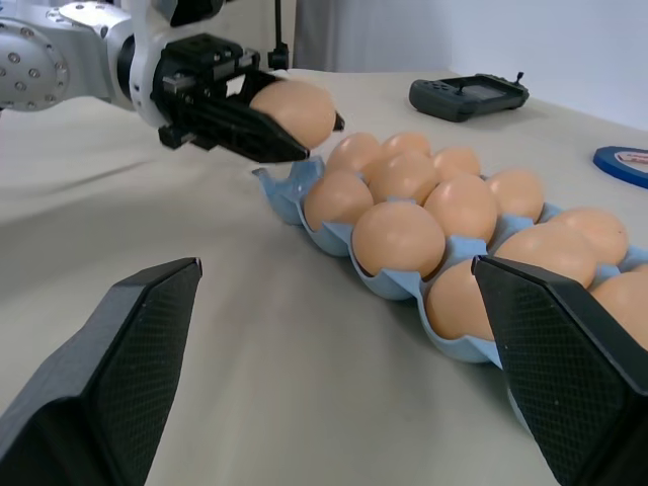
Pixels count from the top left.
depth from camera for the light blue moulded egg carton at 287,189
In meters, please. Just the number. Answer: 0.256
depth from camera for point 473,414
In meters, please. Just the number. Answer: 0.162
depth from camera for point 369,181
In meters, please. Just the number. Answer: 0.268
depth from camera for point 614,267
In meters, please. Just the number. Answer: 0.195
